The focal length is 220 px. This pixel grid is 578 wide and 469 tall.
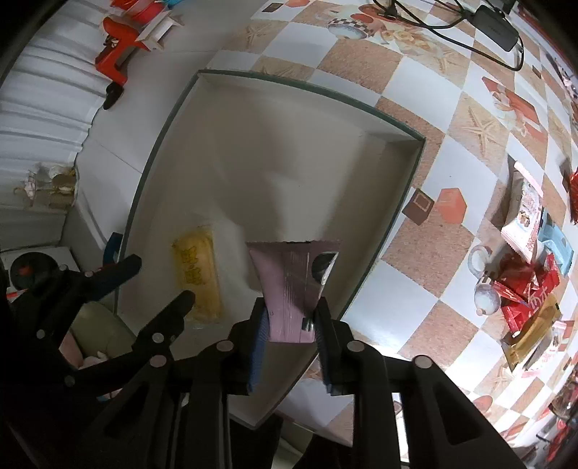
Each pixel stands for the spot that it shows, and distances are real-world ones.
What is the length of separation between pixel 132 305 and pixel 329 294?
0.806 ft

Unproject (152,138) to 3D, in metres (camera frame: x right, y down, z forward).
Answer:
(-0.733, -0.567, 0.904)

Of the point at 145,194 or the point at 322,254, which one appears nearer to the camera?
the point at 322,254

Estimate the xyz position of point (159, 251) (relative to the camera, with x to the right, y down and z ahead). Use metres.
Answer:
(-0.145, 0.006, 0.214)

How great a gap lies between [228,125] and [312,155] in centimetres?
8.8

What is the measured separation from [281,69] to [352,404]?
35.2 cm

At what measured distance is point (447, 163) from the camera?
14.8 cm

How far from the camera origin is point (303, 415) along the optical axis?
7.88 inches

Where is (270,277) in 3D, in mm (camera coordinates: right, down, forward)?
(-10, 16, 110)

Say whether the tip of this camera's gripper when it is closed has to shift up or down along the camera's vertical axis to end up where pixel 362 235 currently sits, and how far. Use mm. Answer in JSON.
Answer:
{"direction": "up", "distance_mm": 45}

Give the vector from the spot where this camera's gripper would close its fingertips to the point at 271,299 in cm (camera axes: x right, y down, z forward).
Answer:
(-1.2, -0.9, -1.7)

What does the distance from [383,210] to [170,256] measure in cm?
20.8

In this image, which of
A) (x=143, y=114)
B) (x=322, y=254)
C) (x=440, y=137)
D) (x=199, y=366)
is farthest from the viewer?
(x=143, y=114)

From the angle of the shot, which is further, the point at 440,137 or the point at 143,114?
the point at 143,114

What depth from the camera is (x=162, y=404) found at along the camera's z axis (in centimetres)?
4.8

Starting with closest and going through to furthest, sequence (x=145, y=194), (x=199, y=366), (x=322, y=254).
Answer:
(x=199, y=366), (x=322, y=254), (x=145, y=194)

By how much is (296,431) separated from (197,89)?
40.1cm

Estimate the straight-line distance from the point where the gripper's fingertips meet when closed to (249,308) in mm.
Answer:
77

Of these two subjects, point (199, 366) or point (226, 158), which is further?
point (226, 158)

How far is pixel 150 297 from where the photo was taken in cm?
22.3

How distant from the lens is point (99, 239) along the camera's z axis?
108.2 cm

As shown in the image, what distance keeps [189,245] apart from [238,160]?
8.7 cm

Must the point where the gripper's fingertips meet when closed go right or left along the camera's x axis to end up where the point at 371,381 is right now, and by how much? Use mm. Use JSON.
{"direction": "right", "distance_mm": 24}

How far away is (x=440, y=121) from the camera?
144mm

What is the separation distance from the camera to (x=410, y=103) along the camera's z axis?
5.85 inches

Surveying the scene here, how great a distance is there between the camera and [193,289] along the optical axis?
7.26 inches

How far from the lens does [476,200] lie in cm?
14.4
